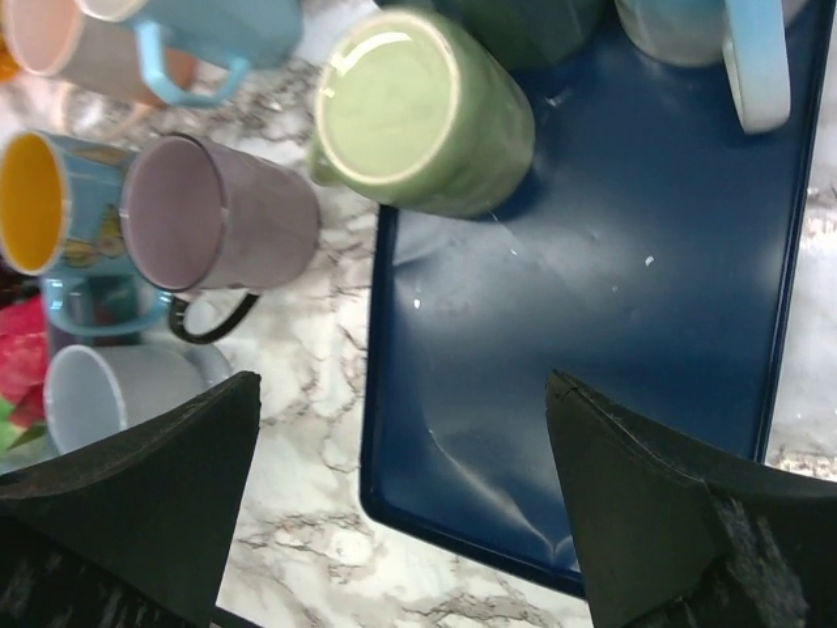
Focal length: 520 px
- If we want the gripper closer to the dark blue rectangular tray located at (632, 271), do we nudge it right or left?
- Right
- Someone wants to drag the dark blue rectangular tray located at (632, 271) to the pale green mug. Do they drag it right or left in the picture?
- Left
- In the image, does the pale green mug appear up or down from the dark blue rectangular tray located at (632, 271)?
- Up
